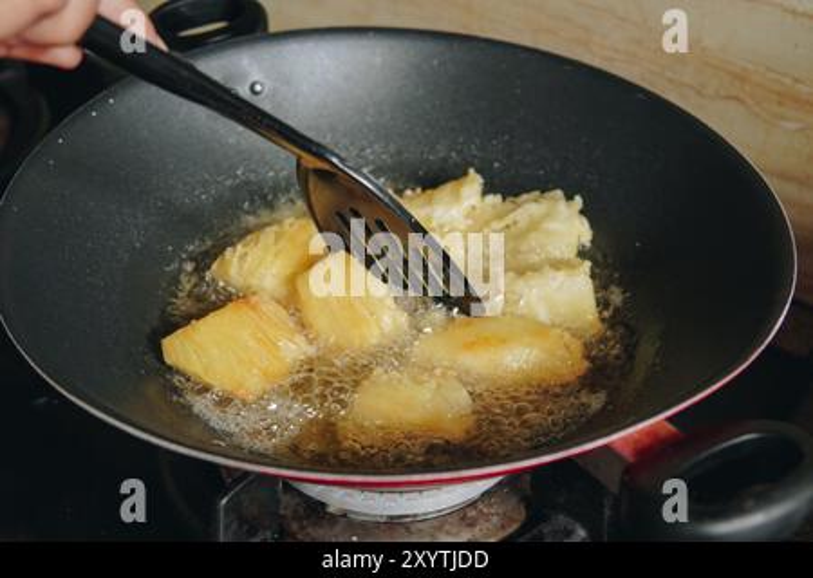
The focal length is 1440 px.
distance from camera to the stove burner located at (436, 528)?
0.584 m from the camera.
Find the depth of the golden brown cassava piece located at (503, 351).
0.597 m, roughly.
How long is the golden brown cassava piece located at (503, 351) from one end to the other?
About 0.070 m, I think.
